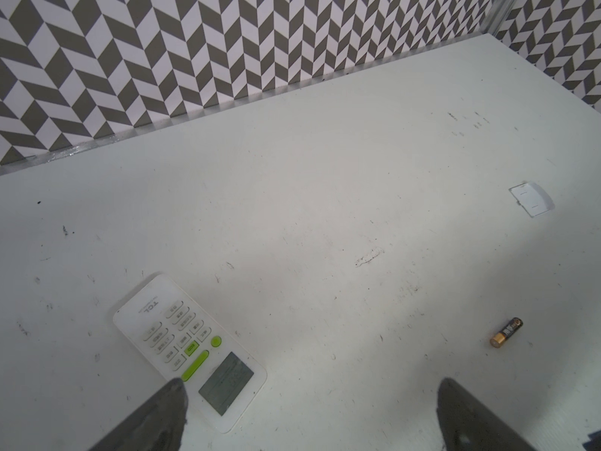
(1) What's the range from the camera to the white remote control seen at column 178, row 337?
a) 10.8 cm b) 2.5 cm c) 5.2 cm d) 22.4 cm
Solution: d
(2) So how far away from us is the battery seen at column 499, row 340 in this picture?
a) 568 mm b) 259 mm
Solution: b
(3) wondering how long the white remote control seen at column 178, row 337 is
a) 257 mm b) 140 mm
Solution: b
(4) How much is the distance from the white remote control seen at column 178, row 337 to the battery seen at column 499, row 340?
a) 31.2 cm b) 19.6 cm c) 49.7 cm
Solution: a
